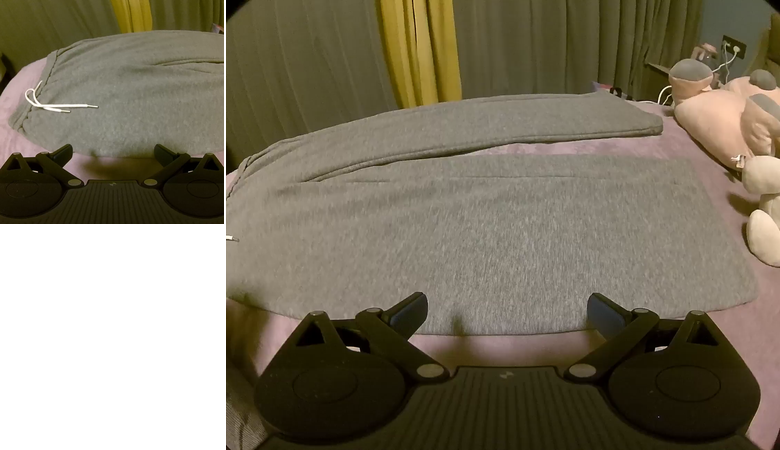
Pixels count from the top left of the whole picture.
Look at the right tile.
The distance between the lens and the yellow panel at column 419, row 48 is ninety-three centimetres.
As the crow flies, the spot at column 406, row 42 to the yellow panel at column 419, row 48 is eight centimetres.
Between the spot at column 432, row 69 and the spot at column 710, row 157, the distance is one hundred twenty-three centimetres.
